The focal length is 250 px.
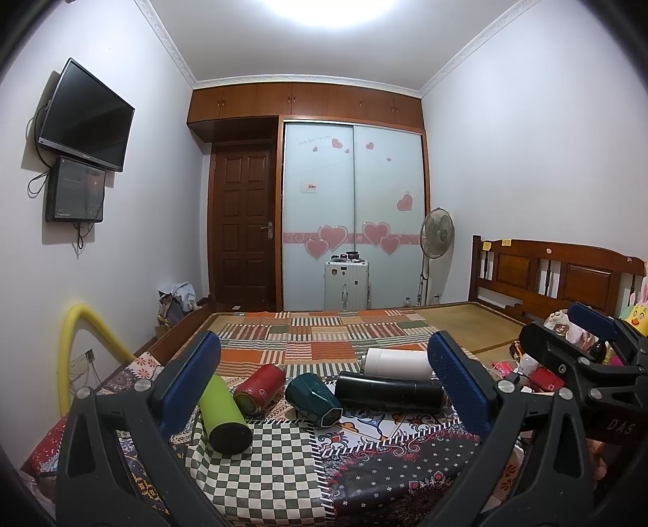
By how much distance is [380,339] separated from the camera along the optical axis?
113.0 centimetres

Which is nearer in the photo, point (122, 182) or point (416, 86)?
point (122, 182)

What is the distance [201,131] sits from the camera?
226.4 centimetres

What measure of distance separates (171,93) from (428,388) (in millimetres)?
2587

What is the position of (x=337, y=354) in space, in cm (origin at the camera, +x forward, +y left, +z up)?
(98.4, -5.4, -38.9)

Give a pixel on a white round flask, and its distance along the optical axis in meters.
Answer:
(399, 363), 0.417 meters

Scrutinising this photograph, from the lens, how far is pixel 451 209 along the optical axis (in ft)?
6.637

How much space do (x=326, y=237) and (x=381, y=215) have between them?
57.9 cm

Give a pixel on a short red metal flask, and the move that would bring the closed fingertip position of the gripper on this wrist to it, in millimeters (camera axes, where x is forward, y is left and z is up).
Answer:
[259,385], offset (250, 112, -180)

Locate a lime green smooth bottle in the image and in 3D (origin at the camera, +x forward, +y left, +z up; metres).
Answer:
(224, 414), at (0.279, 0.140, -0.213)

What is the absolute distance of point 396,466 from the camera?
0.777 feet

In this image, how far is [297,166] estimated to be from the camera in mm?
2257

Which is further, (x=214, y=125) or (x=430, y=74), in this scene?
(x=214, y=125)

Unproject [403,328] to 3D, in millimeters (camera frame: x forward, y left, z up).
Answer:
(1254, -421, -359)

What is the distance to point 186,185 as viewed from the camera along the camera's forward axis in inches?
88.58

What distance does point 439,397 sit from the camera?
1.083 ft

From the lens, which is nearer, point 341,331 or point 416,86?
point 341,331

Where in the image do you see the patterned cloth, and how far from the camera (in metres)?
(284, 458), 0.263 metres

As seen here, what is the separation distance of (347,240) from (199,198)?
1.834 m

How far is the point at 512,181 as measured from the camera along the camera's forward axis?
1228mm

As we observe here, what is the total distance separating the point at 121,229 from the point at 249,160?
189.4cm

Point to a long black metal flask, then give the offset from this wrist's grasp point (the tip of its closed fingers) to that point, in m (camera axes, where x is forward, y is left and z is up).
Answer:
(389, 392), offset (0.230, -0.107, -0.182)
